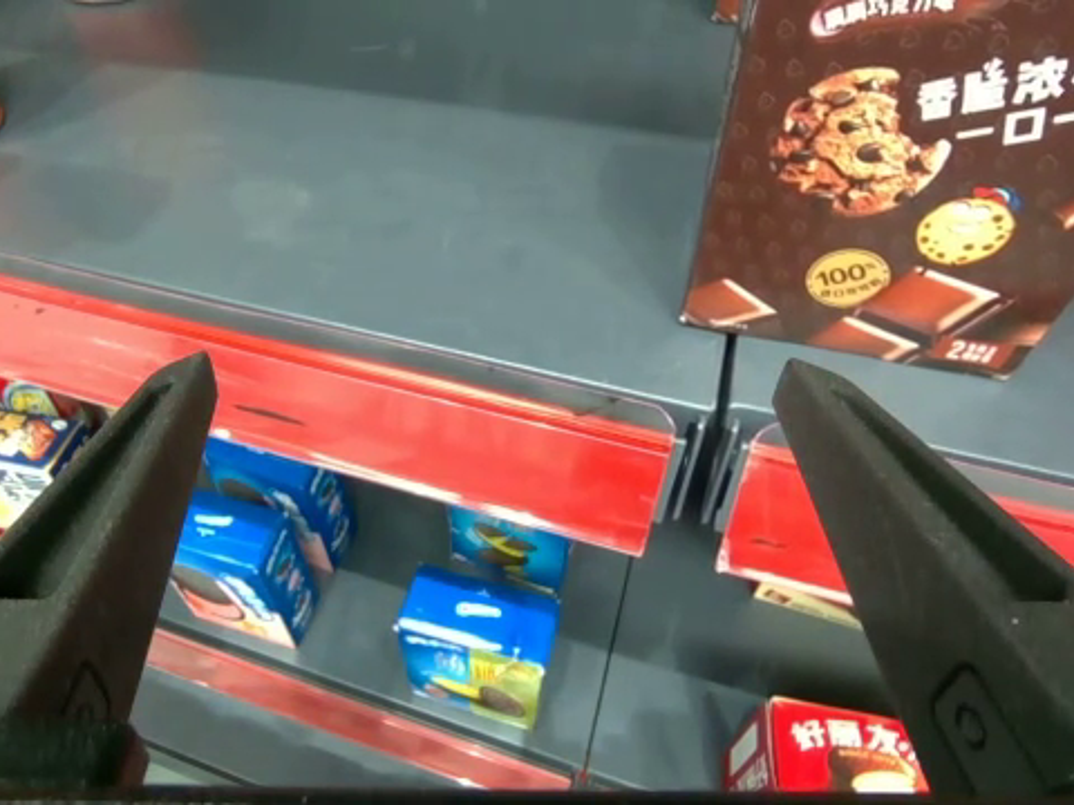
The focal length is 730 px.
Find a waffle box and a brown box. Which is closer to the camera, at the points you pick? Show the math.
Waffle box: pixel (475, 624), depth: about 45.0 cm
Brown box: pixel (940, 159), depth: about 15.9 cm
Compare the depths: 15.9 < 45.0
Closer to the camera: brown box
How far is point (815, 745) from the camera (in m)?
0.406
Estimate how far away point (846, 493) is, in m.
0.099
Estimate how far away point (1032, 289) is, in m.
0.174
